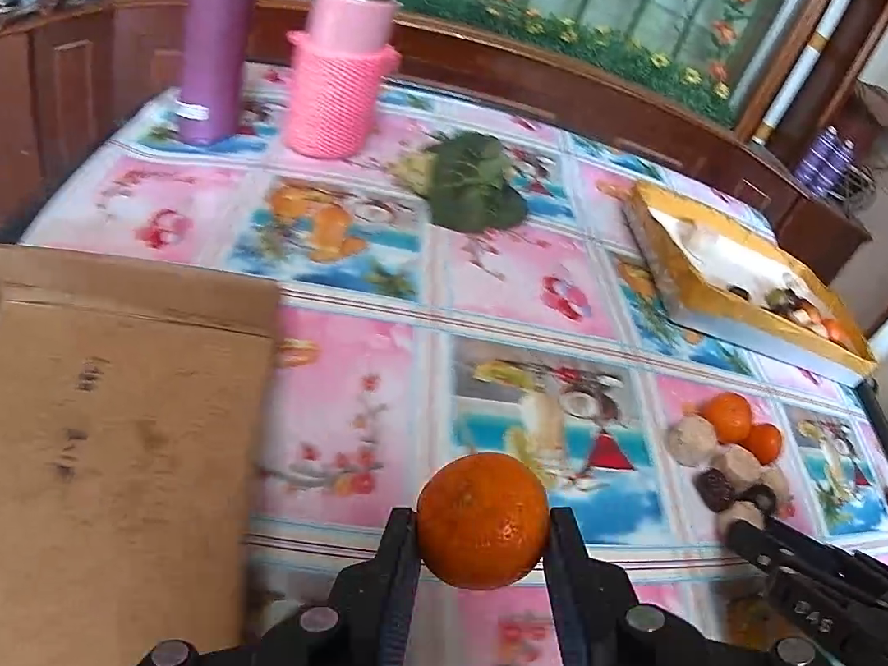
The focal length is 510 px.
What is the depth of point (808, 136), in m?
1.218
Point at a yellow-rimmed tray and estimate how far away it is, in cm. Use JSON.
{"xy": [697, 305], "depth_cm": 37.3}
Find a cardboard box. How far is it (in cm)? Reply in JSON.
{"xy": [57, 465], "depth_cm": 16.7}
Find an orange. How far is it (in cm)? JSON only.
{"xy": [482, 512], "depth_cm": 11.1}
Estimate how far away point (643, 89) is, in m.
1.154
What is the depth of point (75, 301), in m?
0.216
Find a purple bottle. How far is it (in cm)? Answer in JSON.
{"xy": [218, 83], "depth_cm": 32.2}
